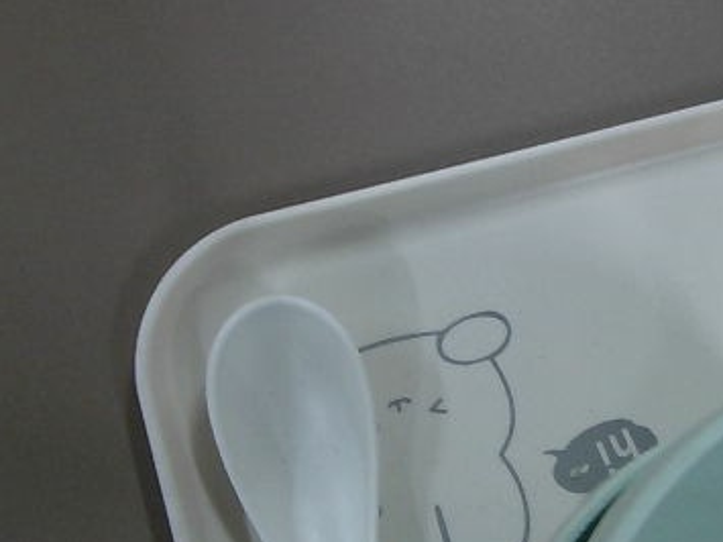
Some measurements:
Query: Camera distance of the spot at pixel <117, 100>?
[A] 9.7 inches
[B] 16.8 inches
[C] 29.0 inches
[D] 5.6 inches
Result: A
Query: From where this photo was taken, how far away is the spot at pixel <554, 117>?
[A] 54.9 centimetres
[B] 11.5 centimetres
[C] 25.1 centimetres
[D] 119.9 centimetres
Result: C
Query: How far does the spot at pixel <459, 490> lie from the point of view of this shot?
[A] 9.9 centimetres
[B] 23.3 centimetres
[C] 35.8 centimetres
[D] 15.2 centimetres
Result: B
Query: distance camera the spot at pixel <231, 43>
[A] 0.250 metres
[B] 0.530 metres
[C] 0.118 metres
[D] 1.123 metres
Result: A
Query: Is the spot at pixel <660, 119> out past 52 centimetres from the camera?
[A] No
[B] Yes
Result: A
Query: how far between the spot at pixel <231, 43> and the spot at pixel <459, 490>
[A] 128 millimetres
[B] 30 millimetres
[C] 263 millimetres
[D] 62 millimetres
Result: A
